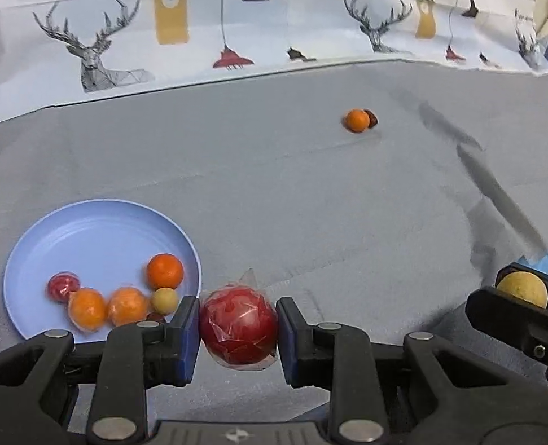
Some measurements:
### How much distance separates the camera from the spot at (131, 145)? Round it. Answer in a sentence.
In camera coordinates, the spot at (131, 145) has a depth of 55 cm.

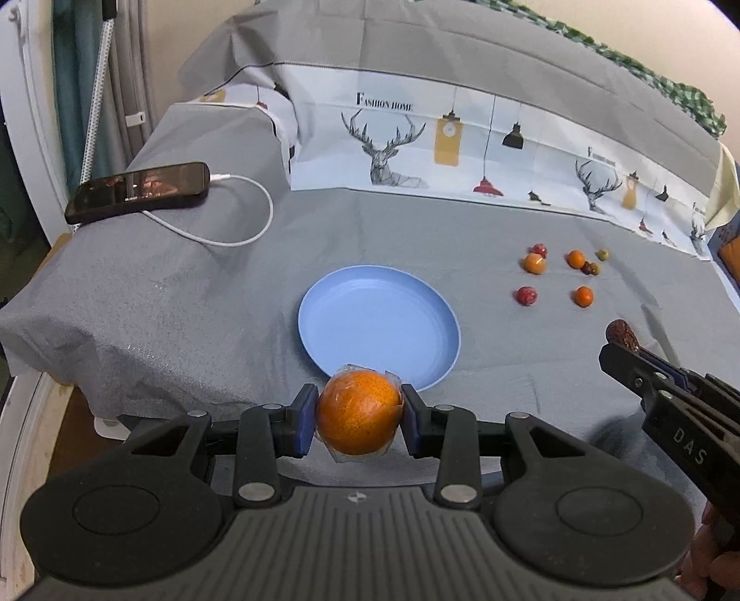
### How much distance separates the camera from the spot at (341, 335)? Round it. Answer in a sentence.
In camera coordinates, the spot at (341, 335) has a depth of 42 cm.

